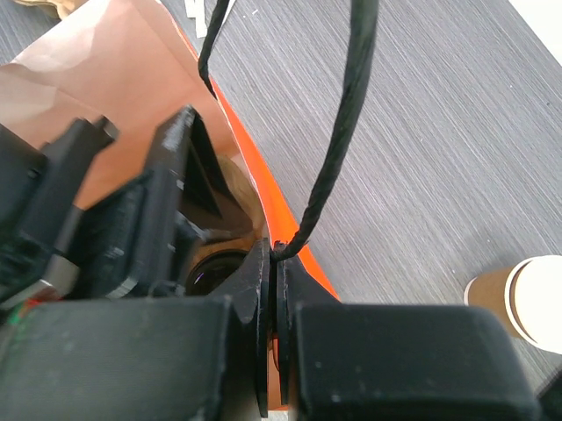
1. How far off is point column 520, row 197 from whoever took this picture?
44.9 centimeters
2. Work out how far point column 43, row 230 is from the camera's viewpoint.
9.9 centimeters
3. Report the depth value at point column 417, row 396.
2.9 centimeters
4. Find the distance between point column 171, row 315 and the camera.
3.5 centimeters
5. Estimate the distance from the camera to point column 383, row 291.
40.6 centimeters
6. How far off is point column 15, row 403 from whoever took this picture?
2.9 centimeters
